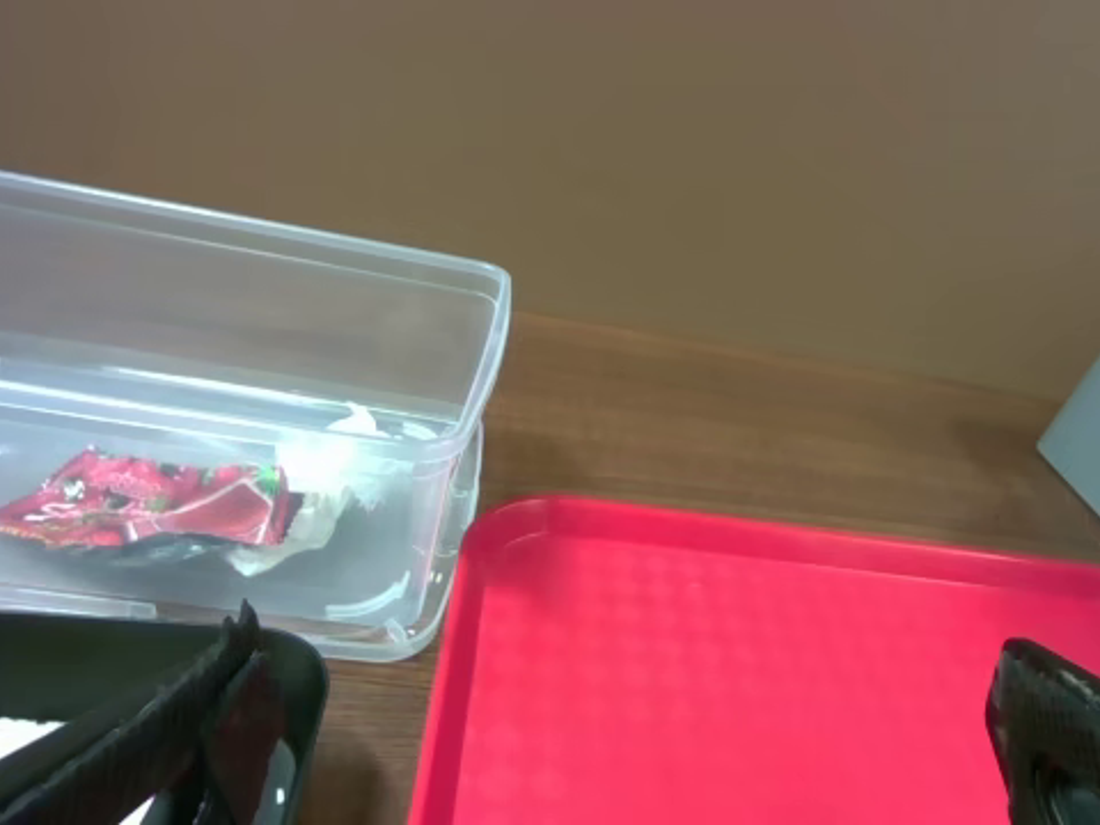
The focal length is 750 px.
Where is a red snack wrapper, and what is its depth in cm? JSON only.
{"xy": [120, 500], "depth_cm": 27.4}
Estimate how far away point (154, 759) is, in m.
0.07
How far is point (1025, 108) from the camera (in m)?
0.56
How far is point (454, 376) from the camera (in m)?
0.43
